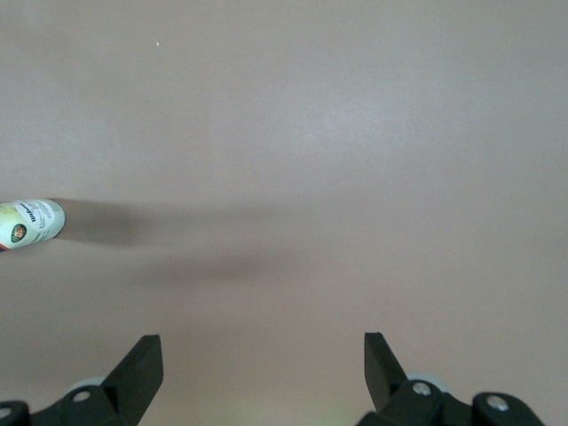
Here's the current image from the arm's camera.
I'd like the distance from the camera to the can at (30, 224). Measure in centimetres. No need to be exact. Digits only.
52
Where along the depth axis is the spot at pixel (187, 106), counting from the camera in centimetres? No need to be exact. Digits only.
58
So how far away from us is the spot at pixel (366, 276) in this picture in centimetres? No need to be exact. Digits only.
62
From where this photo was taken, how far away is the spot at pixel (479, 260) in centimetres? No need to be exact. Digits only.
61
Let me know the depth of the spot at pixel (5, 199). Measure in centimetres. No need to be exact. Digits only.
61
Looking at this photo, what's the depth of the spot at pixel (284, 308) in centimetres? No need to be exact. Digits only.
63
